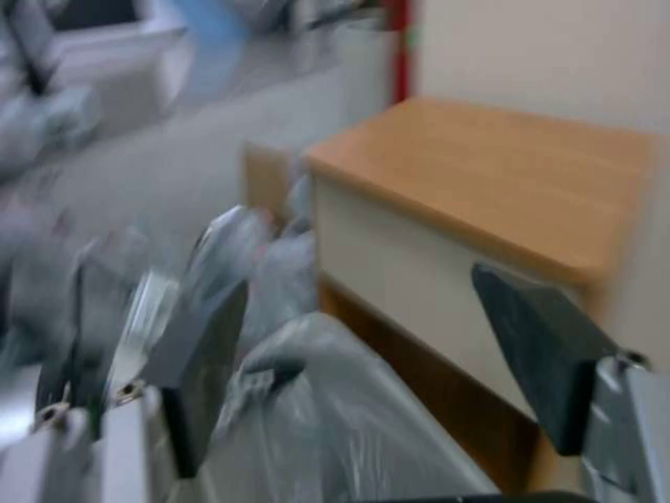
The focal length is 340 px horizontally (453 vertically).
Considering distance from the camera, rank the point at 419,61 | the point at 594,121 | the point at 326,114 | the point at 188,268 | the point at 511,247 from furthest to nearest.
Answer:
the point at 326,114 → the point at 188,268 → the point at 419,61 → the point at 594,121 → the point at 511,247

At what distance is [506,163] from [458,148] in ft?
0.24

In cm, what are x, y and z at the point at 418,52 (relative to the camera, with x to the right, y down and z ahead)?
(17.6, -32.1, 72.0)

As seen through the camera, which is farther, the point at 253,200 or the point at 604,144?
the point at 253,200

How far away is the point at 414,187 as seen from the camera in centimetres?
44.1

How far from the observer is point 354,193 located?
48.4 cm

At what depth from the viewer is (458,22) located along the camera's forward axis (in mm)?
652

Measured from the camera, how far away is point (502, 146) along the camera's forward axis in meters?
0.51

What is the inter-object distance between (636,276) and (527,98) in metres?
0.31

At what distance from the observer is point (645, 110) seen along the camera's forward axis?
1.715 ft

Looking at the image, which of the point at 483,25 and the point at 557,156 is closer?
the point at 557,156

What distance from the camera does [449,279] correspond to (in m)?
0.43

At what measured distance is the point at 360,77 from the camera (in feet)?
3.68

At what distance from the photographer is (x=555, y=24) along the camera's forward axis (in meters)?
0.56

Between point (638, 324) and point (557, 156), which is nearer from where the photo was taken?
point (557, 156)

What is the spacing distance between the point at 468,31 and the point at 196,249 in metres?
0.76

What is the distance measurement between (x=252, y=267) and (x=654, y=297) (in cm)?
80.0

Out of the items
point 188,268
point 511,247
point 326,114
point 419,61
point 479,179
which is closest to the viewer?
point 511,247

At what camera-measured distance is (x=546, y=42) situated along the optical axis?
57.4 cm

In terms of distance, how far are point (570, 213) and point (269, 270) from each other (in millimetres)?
594

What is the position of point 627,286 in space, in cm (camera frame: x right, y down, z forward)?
(53.7, 4.4, 61.7)

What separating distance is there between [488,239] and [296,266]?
1.598 ft

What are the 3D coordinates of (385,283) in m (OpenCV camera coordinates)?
(0.075, 0.034, 0.515)
